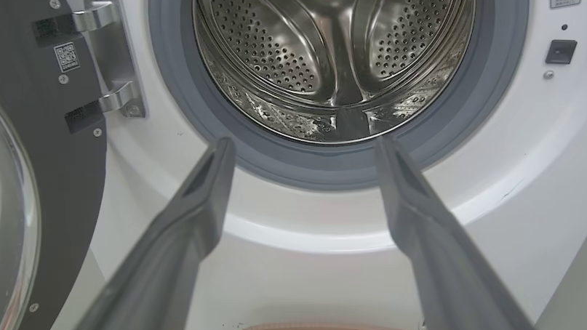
Estimate the distance from the camera to the spot at pixel (335, 109). In cm, please. Estimated at 76.8 cm.
I'd like to know which is nearer the camera: the spot at pixel (334, 312) or the spot at pixel (570, 184). The spot at pixel (570, 184) is in front.
Of the spot at pixel (132, 168) and the spot at pixel (129, 38), which sits deeper in the scene? the spot at pixel (132, 168)
